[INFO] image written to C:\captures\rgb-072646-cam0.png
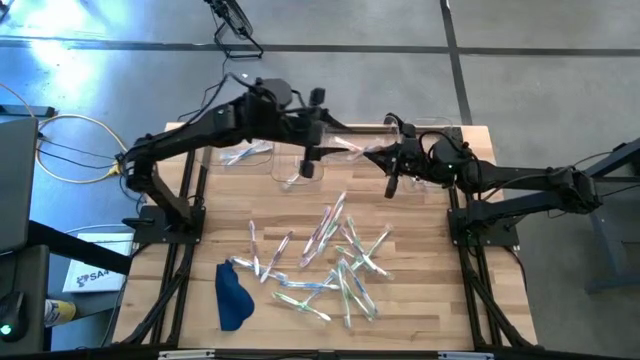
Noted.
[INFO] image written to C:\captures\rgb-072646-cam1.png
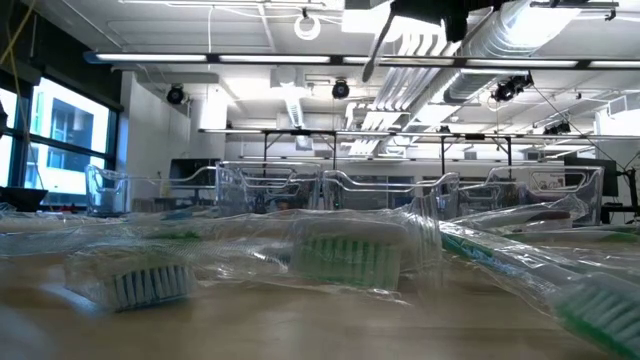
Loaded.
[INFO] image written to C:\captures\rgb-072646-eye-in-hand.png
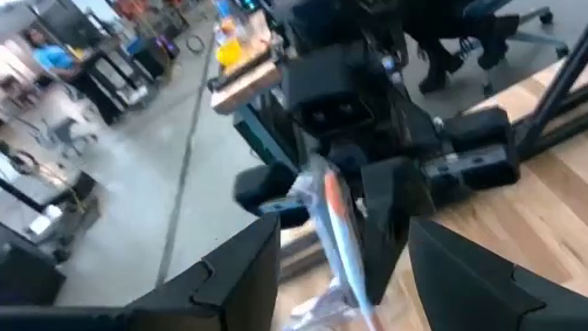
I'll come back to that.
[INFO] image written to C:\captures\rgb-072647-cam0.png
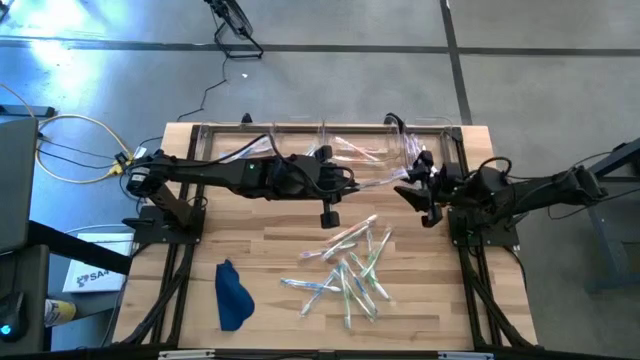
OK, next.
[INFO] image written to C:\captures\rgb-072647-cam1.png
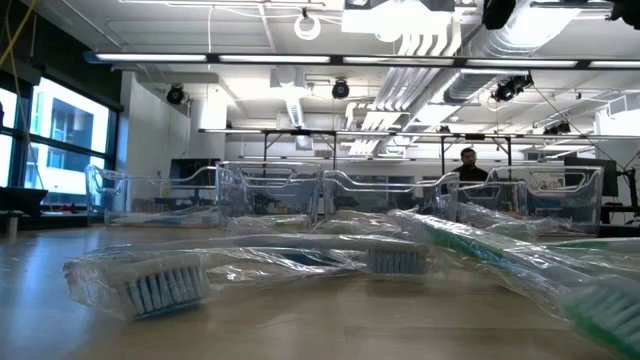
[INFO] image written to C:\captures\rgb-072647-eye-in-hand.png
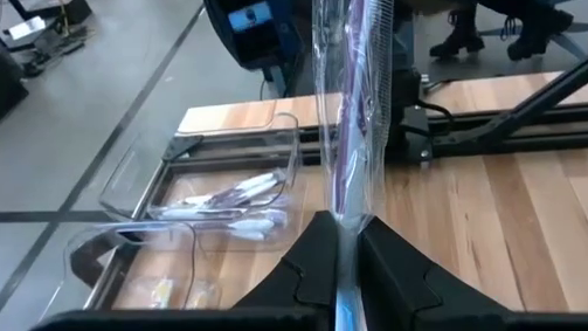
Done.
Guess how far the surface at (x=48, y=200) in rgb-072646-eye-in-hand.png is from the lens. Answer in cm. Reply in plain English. I'd estimate 390.7 centimeters.
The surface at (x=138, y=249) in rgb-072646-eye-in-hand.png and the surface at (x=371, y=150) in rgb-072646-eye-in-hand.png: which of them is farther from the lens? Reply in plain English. I'd go with the surface at (x=138, y=249) in rgb-072646-eye-in-hand.png.
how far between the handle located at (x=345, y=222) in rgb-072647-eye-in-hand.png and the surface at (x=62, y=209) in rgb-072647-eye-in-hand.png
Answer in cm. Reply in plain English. Around 228.8 centimeters, point to point.
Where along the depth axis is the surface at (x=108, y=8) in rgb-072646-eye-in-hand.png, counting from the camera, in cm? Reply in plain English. Close to 503.2 centimeters.
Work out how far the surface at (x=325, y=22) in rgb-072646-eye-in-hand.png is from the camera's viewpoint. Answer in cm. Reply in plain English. Depth: 25.8 centimeters.
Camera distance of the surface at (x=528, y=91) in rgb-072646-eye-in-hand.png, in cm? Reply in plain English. It's about 68.0 centimeters away.
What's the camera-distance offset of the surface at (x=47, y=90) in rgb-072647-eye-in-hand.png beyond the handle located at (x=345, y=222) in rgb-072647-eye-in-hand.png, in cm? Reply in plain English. Close to 304.3 centimeters.
